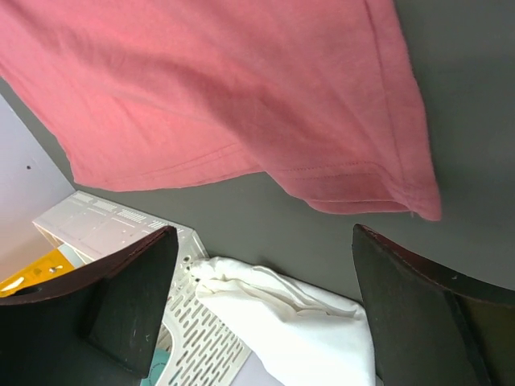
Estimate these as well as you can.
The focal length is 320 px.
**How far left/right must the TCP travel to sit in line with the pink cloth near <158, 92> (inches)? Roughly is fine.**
Close to 3 inches to the left.

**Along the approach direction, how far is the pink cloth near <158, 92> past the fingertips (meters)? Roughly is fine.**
Still 0.10 meters.

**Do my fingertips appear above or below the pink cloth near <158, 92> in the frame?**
In the frame, the fingertips are below the pink cloth near <158, 92>.

